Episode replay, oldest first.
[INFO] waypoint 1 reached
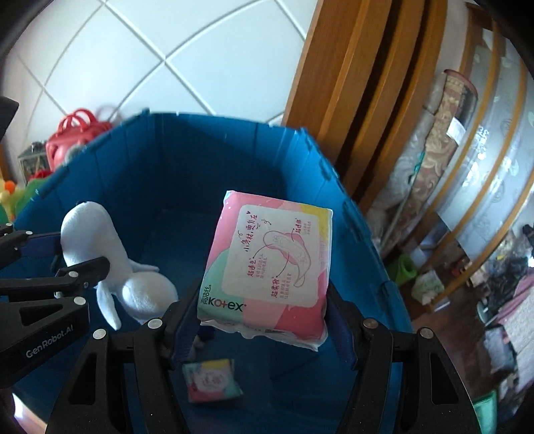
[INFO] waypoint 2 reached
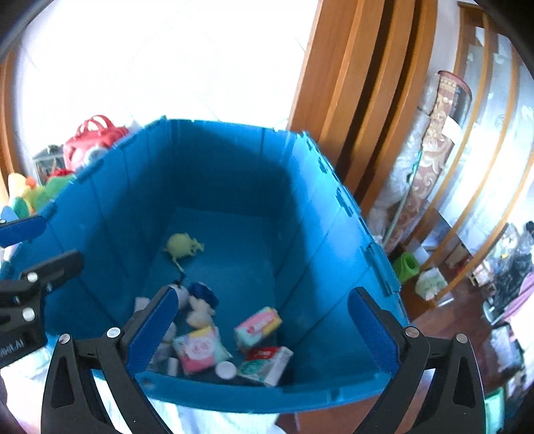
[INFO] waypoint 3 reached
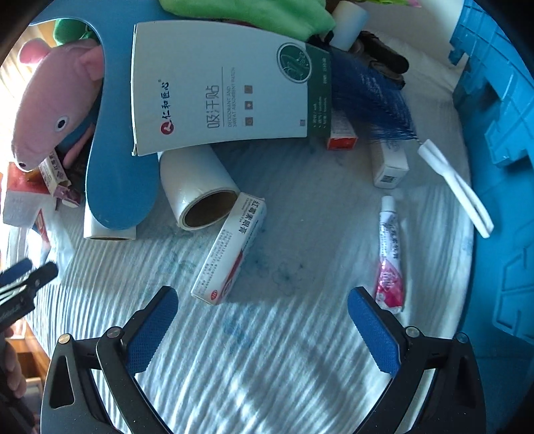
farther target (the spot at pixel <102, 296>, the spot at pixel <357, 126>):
spot at pixel <357, 126>
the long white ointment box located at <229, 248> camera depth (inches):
4.6
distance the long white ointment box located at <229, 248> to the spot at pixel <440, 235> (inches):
6.7
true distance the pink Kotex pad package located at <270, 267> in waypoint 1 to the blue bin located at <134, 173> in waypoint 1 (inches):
15.5
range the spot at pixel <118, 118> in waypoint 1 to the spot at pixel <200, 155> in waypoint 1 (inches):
16.5
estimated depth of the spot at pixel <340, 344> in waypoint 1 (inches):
3.0
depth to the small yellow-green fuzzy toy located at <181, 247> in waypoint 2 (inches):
18.9
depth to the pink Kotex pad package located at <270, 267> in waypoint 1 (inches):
4.2
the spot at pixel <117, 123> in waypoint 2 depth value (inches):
22.6
